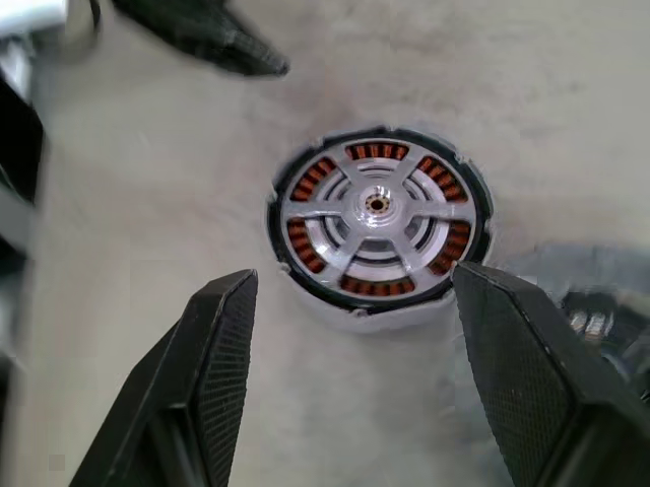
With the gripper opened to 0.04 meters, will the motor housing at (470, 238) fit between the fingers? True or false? False
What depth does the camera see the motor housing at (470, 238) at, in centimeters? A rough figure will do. About 16 centimeters
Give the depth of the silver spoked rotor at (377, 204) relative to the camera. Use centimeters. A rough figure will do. About 18 centimeters
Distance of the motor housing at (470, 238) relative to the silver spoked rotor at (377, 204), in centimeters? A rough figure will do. About 4 centimeters
